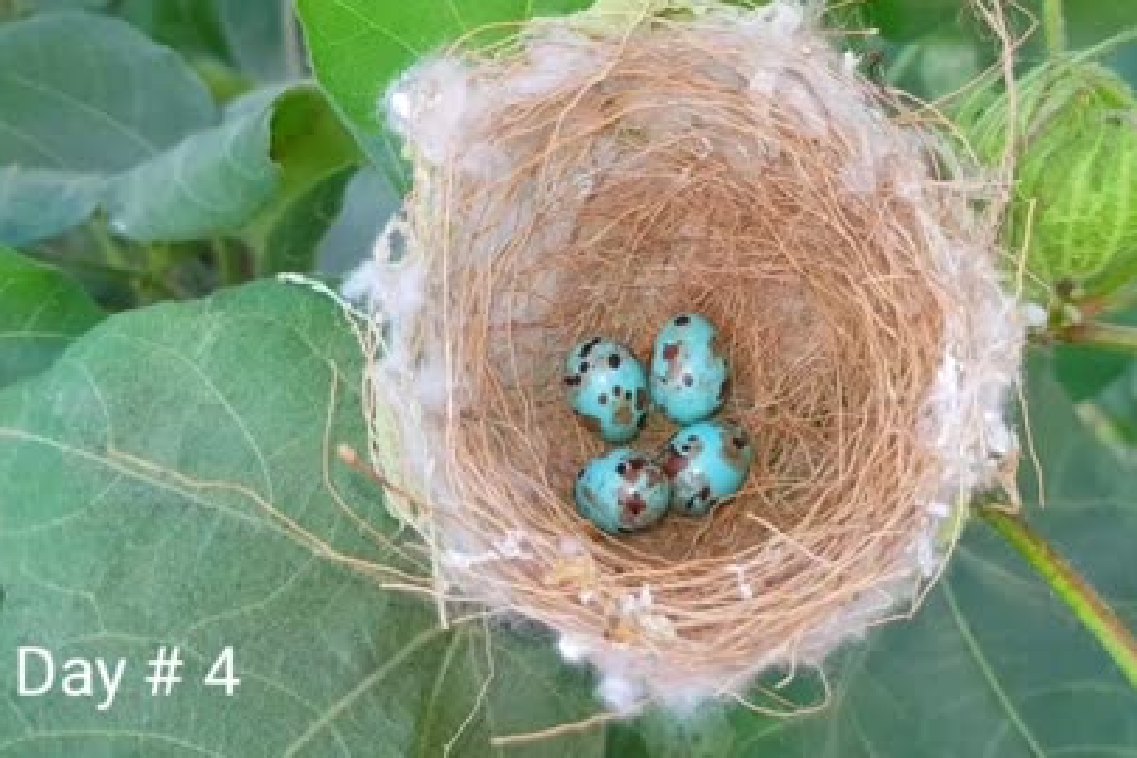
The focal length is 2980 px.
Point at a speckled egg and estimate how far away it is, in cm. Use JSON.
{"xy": [689, 369], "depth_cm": 43.7}
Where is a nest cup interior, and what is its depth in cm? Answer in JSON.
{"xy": [652, 251], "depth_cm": 43.3}
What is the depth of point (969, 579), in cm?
44.2
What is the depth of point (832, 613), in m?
0.363
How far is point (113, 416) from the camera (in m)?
0.371
